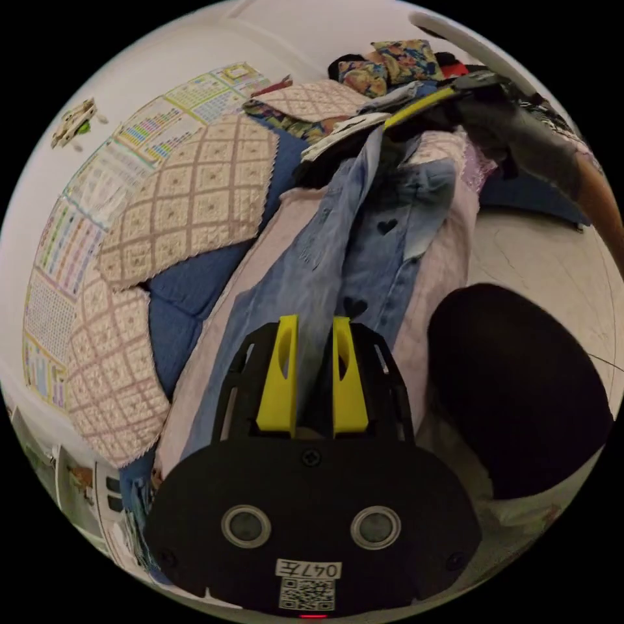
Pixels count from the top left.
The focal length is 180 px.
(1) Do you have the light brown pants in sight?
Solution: No
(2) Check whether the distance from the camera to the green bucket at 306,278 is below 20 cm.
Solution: Not found
